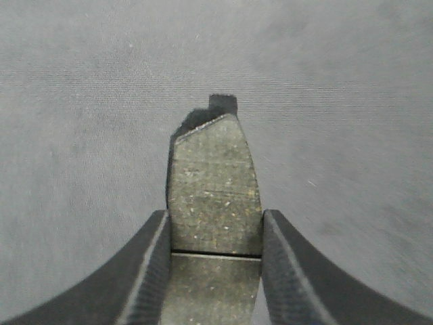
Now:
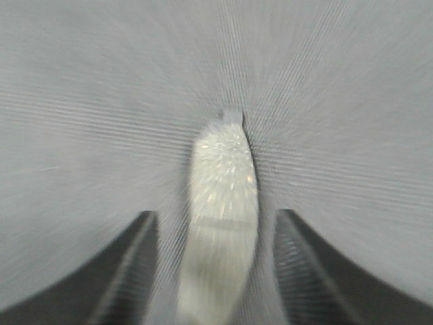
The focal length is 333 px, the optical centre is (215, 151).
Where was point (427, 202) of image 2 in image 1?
[262, 141]
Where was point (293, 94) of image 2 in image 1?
[183, 96]
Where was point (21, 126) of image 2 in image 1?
[18, 136]
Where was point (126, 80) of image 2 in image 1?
[85, 101]
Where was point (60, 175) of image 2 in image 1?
[43, 160]
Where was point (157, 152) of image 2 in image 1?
[105, 136]
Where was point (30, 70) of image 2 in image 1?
[26, 103]
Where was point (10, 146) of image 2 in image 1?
[11, 148]
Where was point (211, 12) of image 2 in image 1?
[134, 62]
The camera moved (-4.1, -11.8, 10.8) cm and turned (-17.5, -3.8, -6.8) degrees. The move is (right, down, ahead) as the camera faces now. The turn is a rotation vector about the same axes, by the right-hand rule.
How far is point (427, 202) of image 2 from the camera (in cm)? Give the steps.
Same point in image 1: (262, 141)
Lens distortion: small
Corrected for the turn = (262, 141) rotated by (17.5, 3.8, 6.8) degrees = (295, 42)
Disparity in y = 42 - 202 = -160 px
Pixels from centre = 42 - 151 = -109 px
Depth = (focal length * move down - pixels from centre * move ahead) / disparity = (333 * (-11.8) - (-109) * 10.8) / (-160) = (-3929.4 - (-1177.2)) / (-160) = -2752.2 / (-160) = 17.2 cm
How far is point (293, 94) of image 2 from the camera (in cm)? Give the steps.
Same point in image 1: (183, 96)
Lens distortion: small
Corrected for the turn = (183, 96) rotated by (17.5, 3.8, 6.8) degrees = (217, -20)
Disparity in y = -20 - 94 = -114 px
Pixels from centre = -20 - 151 = -171 px
Depth = (focal length * move down - pixels from centre * move ahead) / disparity = (333 * (-11.8) - (-171) * 10.8) / (-114) = (-3929.4 - (-1846.8)) / (-114) = -2082.6 / (-114) = 18.3 cm
